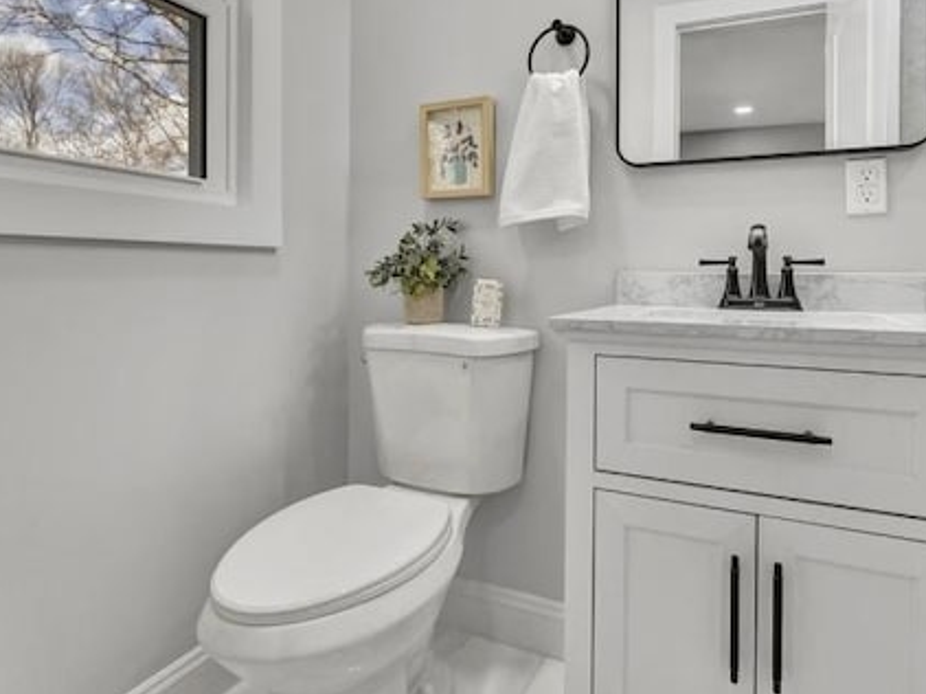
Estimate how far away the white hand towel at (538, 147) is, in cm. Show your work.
Edge pixels: (544, 72), (544, 221)
True span ≈ 36.7 cm
Span in the image = 221 − 72 = 149 px
Focal length ≈ 630 px
Depth = focal length × true span / span in the image = 630 × 36.7 / 149 = 155.2 cm
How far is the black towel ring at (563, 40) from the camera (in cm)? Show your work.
Edge pixels: (526, 52), (592, 51)
True span ≈ 16.6 cm
Span in the image = √((592 − 526)² + (52 − 51)²) = 66 px
Depth = focal length × true span / span in the image = 630 × 16.6 / 66 = 158.5 cm
